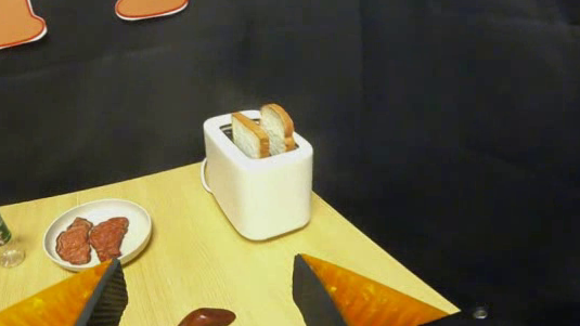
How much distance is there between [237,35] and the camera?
0.750m

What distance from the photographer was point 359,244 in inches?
19.89

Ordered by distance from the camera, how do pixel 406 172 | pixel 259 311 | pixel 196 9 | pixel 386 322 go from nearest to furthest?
pixel 386 322 < pixel 259 311 < pixel 196 9 < pixel 406 172

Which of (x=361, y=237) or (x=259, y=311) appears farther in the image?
(x=361, y=237)

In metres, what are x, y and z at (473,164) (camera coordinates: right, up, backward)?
(0.442, -0.022, -0.743)

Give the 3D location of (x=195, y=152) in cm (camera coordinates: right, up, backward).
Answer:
(-23.5, 2.9, -84.6)

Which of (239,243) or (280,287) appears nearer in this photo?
(280,287)

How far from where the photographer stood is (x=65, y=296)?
3.95 inches

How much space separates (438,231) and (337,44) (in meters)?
0.635

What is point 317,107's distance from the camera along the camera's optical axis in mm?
953

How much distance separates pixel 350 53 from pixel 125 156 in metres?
0.680

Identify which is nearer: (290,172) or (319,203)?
(290,172)

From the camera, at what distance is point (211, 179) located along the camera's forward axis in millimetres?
606

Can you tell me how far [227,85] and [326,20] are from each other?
337mm

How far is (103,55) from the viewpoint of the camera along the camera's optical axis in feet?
2.032

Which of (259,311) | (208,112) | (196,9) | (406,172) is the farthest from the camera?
(406,172)

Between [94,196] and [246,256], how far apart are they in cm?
38.2

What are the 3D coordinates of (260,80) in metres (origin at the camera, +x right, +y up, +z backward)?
(-0.069, 0.231, -0.837)

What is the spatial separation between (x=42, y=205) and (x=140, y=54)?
1.462 feet

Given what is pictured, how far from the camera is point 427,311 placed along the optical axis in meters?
0.104

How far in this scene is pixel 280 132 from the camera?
1.597 feet

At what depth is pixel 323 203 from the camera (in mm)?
604

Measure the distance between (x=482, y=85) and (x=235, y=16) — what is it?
1.961ft
